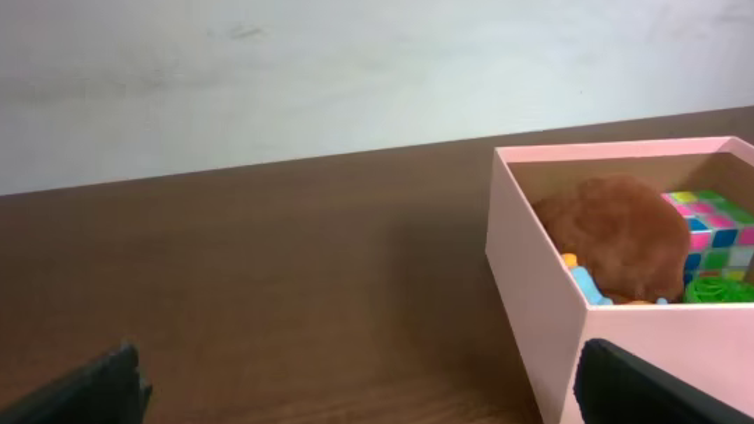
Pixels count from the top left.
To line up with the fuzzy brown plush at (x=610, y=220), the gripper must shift right.
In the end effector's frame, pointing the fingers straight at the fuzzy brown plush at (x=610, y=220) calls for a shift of 17.2 cm to the right and 7.7 cm down.
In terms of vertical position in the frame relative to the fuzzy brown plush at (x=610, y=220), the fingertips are further down.
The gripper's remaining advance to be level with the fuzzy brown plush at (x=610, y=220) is 21.0 cm.
